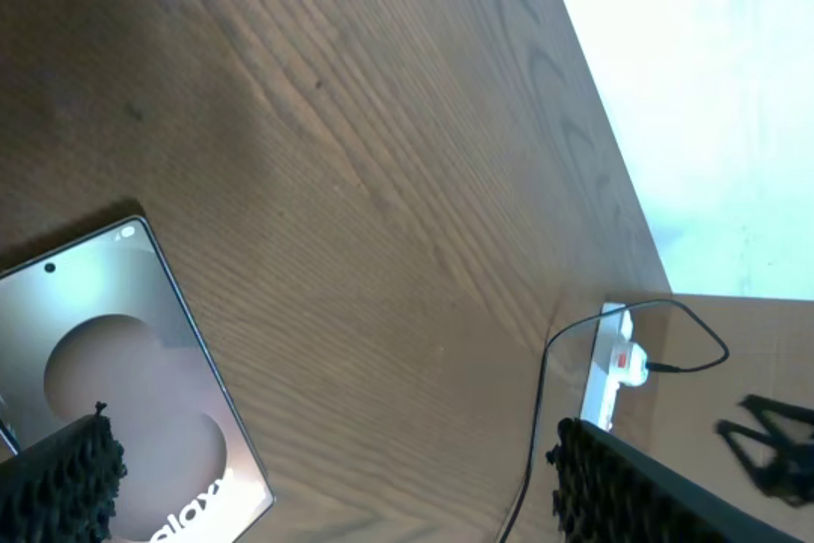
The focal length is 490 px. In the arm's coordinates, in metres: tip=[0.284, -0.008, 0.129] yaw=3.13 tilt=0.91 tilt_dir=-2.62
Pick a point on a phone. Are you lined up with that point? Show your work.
Phone: pixel (68, 334)
Where the gripper would land, going straight down: (90, 351)
Gap right in the picture ≈ -0.007 m
Gap up in the picture ≈ 0.007 m
Picture right, in the arm's axes = (cos(yaw), sin(yaw)) = (cos(3.13), sin(3.13)) = (-1.000, 0.012)
Picture up, in the arm's axes = (-sin(yaw), cos(yaw)) = (-0.012, -1.000)
Move = gap right × picture right + gap up × picture up = -0.007 × (-1.000, 0.012) + 0.007 × (-0.012, -1.000) = (0.007, -0.007) m
New position = tip + move = (0.284, -0.008) + (0.007, -0.007) = (0.291, -0.015) m
Distance to move = √(0.007² + (-0.007)²) = 0.010 m
Lined up (within 0.02 m)? 0.010 < 0.02, so yes
